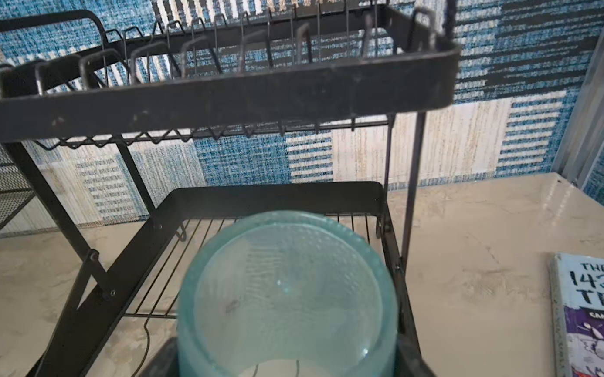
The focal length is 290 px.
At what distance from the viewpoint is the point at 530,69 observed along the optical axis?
0.415m

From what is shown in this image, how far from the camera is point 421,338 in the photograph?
0.917 ft

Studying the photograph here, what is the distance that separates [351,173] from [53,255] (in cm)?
48.3

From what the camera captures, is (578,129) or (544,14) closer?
(544,14)

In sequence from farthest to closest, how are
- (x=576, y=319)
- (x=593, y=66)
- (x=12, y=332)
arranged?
(x=593, y=66) → (x=12, y=332) → (x=576, y=319)

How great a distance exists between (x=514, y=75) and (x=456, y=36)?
101 mm

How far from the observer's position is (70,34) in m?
0.364

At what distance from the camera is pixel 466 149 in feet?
1.540

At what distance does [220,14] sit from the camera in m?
0.362

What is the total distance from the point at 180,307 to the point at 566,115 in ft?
1.862

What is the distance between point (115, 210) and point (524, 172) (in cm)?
68.6

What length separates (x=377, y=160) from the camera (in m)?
0.475

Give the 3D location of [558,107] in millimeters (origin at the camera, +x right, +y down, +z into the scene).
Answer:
(361, -107, 444)

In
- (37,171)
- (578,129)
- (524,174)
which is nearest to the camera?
(37,171)

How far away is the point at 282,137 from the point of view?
45.1 cm

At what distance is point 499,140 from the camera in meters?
0.464

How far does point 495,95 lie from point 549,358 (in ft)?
1.025

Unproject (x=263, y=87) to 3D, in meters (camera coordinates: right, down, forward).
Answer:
(-0.014, -0.034, 0.106)

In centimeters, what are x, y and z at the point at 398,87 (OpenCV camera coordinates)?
(3.1, -3.1, 10.1)

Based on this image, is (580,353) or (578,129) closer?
(580,353)

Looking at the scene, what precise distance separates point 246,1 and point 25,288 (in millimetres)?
465

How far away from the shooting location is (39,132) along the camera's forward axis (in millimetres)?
126

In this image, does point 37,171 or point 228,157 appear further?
point 228,157
